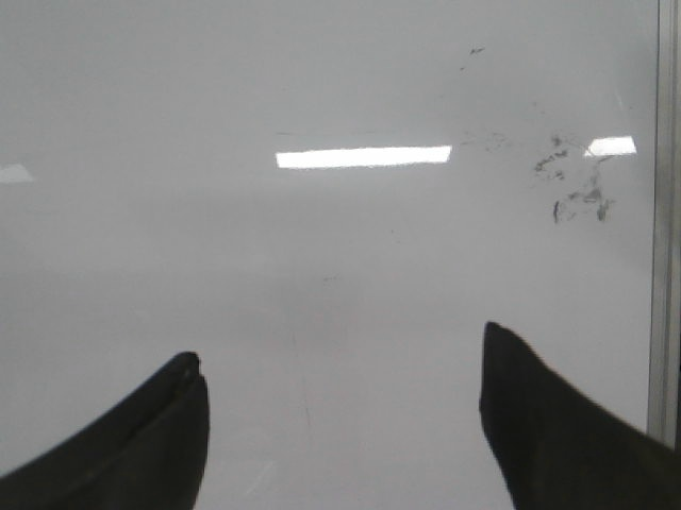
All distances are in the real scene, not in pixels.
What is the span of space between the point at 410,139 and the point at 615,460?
0.954ft

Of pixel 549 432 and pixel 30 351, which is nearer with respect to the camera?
pixel 549 432

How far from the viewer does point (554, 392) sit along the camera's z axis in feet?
0.293

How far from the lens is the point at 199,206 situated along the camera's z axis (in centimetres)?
34.5

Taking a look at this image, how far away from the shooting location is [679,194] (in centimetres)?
35.6

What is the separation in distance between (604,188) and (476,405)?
0.172m

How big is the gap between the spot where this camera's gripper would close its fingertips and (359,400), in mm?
263

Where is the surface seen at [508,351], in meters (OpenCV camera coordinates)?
(0.035, 0.022, 0.107)

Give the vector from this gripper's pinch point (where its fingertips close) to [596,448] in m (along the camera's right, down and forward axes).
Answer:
(0.033, -0.003, -0.043)

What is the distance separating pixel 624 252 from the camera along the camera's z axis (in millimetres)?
360

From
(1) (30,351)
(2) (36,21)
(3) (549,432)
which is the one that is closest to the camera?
(3) (549,432)

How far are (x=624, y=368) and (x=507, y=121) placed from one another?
19.2 cm

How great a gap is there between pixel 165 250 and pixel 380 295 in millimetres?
147

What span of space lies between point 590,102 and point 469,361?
0.625 ft

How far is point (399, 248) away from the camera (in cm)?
35.4

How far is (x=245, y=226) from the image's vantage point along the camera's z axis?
348 millimetres

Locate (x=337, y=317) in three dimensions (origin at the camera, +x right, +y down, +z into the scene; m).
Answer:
(0.001, 0.051, 0.359)

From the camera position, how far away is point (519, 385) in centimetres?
9.5

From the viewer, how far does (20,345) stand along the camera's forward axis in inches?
14.04

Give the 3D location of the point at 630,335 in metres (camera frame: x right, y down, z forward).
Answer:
(0.204, 0.064, 0.368)

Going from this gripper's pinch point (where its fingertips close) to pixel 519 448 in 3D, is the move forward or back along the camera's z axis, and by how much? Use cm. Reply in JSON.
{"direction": "back", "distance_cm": 2.0}

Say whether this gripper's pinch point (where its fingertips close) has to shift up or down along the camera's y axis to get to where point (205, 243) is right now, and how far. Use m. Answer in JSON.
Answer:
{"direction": "up", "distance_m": 0.031}

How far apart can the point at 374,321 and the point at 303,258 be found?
6.5 cm

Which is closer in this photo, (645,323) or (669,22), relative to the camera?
(669,22)

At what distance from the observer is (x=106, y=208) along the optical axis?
0.344 metres

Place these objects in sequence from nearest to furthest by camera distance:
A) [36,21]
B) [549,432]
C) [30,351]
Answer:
[549,432], [36,21], [30,351]

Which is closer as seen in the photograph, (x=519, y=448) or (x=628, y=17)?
(x=519, y=448)
